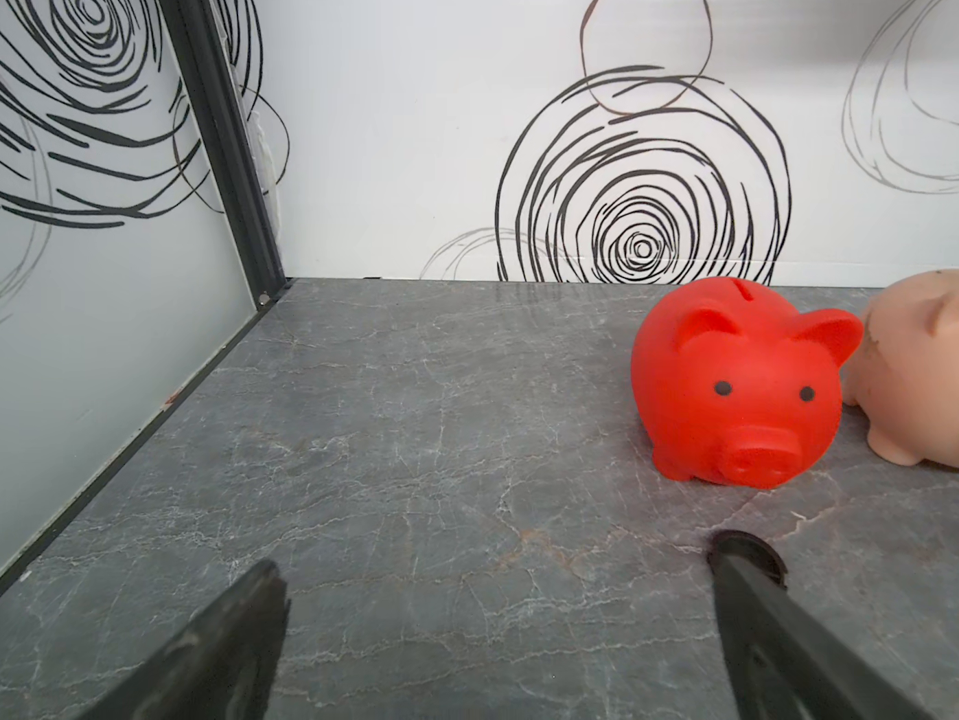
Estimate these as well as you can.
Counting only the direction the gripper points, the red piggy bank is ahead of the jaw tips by 12.5 cm.
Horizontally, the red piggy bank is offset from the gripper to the right.
